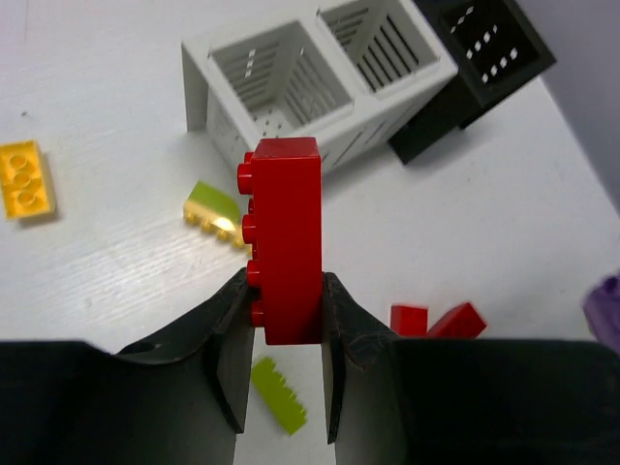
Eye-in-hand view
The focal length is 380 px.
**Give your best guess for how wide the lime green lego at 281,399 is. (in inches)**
0.9 inches.

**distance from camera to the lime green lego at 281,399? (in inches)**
12.4 inches.

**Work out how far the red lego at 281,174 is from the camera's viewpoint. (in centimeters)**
10.5 centimeters.

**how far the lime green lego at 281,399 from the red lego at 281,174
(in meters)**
0.260 meters.

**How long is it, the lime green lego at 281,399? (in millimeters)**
65 millimeters.

